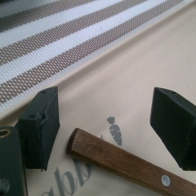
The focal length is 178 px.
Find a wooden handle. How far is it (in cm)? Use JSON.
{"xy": [127, 163], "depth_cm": 10.8}
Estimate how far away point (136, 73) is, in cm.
15.2
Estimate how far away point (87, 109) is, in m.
0.12
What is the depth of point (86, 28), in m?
0.16
